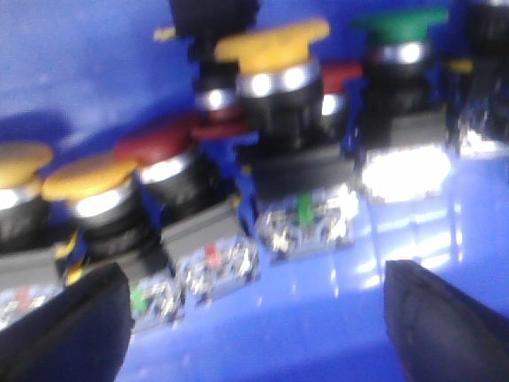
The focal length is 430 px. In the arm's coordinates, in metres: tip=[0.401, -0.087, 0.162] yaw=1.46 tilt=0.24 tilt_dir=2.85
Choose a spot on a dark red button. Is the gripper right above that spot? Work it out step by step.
Dark red button: at (159, 142)
Where the gripper would land: (243, 251)
Gap right in the picture ~ -0.035 m
Gap up in the picture ~ 0.045 m
Picture right, in the arm's axes = (cos(yaw), sin(yaw)) = (cos(1.46), sin(1.46)) = (0.111, 0.994)
Picture up, in the arm's axes = (-sin(yaw), cos(yaw)) = (-0.994, 0.111)
Move = gap right * picture right + gap up * picture up = -0.035 * (0.111, 0.994) + 0.045 * (-0.994, 0.111) = (-0.049, -0.030) m
Goal = tip + move = (0.401, -0.087) + (-0.049, -0.030) = (0.352, -0.117) m
Distance to move = sqrt((-0.049)**2 + (-0.030)**2) = 0.057 m
Lined up (within 0.02 m)? 0.057 >= 0.02, so no
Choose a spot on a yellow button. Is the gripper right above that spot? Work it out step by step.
Yellow button: at (273, 45)
Where the gripper would land: (243, 251)
Gap right in the picture ~ 0.005 m
Gap up in the picture ~ 0.078 m
Picture right, in the arm's axes = (cos(yaw), sin(yaw)) = (cos(1.46), sin(1.46)) = (0.111, 0.994)
Picture up, in the arm's axes = (-sin(yaw), cos(yaw)) = (-0.994, 0.111)
Move = gap right * picture right + gap up * picture up = 0.005 * (0.111, 0.994) + 0.078 * (-0.994, 0.111) = (-0.077, 0.014) m
Goal = tip + move = (0.401, -0.087) + (-0.077, 0.014) = (0.324, -0.073) m
Distance to move = sqrt((-0.077)**2 + 0.014**2) = 0.078 m
Lined up (within 0.02 m)? 0.078 >= 0.02, so no
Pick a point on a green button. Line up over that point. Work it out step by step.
Green button: at (400, 21)
Where the gripper would land: (243, 251)
Gap right in the picture ~ 0.053 m
Gap up in the picture ~ 0.092 m
Picture right, in the arm's axes = (cos(yaw), sin(yaw)) = (cos(1.46), sin(1.46)) = (0.111, 0.994)
Picture up, in the arm's axes = (-sin(yaw), cos(yaw)) = (-0.994, 0.111)
Move = gap right * picture right + gap up * picture up = 0.053 * (0.111, 0.994) + 0.092 * (-0.994, 0.111) = (-0.086, 0.063) m
Goal = tip + move = (0.401, -0.087) + (-0.086, 0.063) = (0.315, -0.024) m
Distance to move = sqrt((-0.086)**2 + 0.063**2) = 0.107 m
Already lined up (within 0.02 m)? 0.107 >= 0.02, so no
